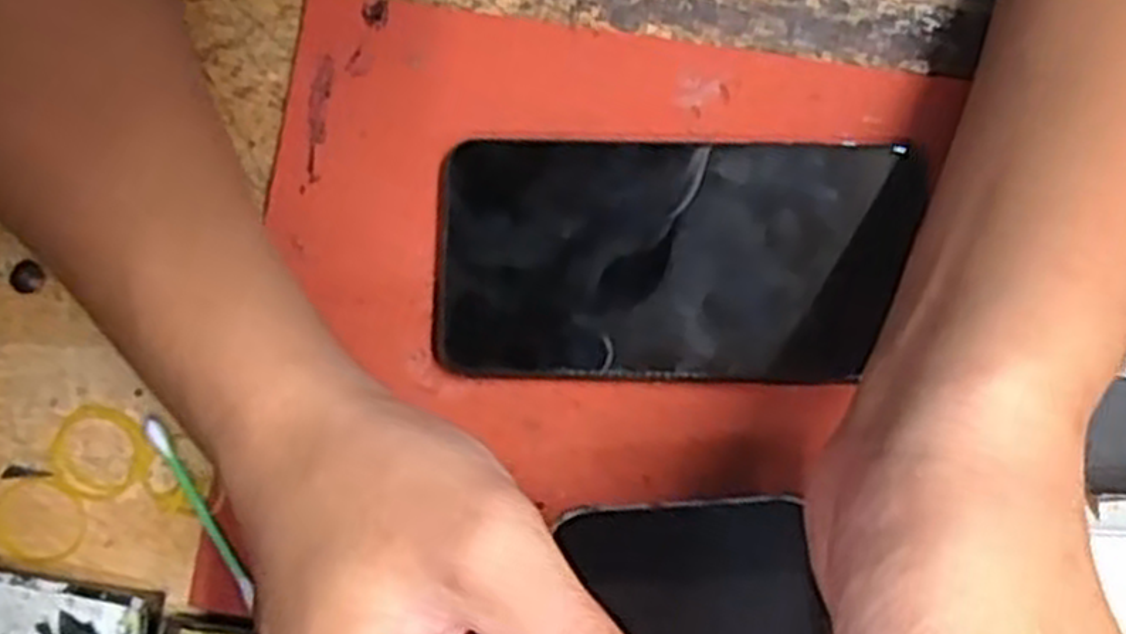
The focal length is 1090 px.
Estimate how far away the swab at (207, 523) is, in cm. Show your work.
Edges: (148, 416), (253, 603)
Physical size ~ 6.7 cm
Size in the image = sqrt((253 - 148)**2 + (603 - 416)**2) = 214 px
Depth = focal length * physical size / size in the image = 1090 * 6.7 / 214 = 34.1 cm
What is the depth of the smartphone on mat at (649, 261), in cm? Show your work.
Edges: (437, 255), (905, 261)
Physical size ~ 15.0 cm
Size in the image = sqrt((905 - 437)**2 + (261 - 255)**2) = 468 px
Depth = focal length * physical size / size in the image = 1090 * 15.0 / 468 = 34.9 cm
